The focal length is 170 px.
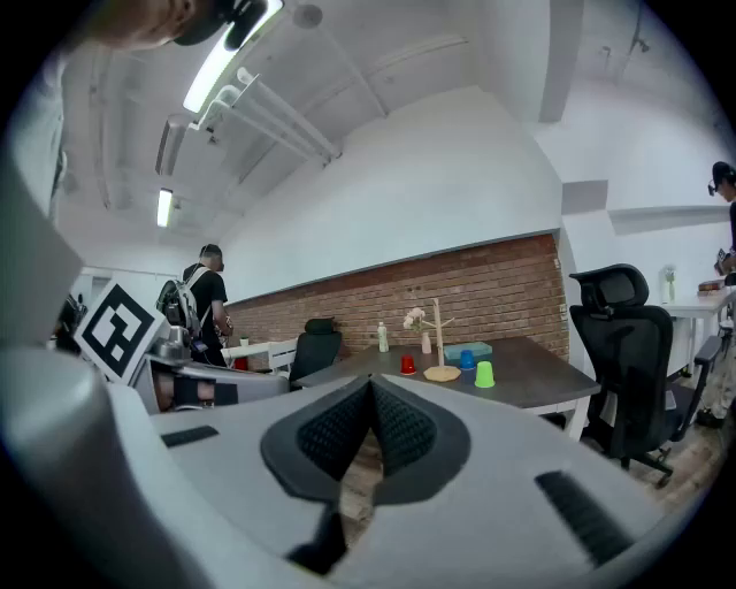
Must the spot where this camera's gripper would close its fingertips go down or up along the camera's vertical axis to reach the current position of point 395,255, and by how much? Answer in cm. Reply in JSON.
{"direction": "up", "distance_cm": 30.1}

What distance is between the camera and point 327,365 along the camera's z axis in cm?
132.2

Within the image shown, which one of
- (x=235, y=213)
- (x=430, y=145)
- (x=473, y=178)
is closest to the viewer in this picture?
(x=473, y=178)

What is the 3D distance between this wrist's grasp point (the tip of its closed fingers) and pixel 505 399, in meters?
0.572

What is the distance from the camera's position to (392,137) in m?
1.358

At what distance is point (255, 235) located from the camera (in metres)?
2.480

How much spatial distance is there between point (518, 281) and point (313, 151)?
229.6cm

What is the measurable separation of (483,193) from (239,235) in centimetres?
386.7

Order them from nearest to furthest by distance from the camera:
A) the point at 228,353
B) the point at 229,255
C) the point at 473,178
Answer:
the point at 473,178, the point at 228,353, the point at 229,255

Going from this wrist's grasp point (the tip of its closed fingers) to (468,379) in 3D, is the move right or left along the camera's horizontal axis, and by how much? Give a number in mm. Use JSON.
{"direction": "right", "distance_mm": 398}

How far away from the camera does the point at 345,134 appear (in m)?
1.678

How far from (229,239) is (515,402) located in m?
4.804

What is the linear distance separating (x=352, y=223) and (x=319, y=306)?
0.934m

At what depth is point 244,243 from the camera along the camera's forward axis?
270.6 cm

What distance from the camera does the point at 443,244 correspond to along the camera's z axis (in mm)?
1121

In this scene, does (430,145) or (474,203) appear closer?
(474,203)

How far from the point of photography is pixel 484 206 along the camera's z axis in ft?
3.223

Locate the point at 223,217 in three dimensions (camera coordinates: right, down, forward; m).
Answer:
(-3.061, -1.484, 2.860)

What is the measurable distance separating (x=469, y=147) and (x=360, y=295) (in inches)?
61.24

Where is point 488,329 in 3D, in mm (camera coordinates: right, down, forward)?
(830, 287, 1053)

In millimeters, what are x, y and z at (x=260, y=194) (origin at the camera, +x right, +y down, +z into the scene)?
(-1885, -1623, 2500)

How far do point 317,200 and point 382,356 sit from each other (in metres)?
1.705

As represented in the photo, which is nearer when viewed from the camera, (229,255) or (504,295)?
(504,295)

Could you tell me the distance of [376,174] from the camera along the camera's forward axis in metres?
1.416

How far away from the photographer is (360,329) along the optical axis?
1556mm

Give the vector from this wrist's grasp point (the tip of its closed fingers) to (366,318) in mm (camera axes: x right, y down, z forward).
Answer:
(-19, 213, 1433)
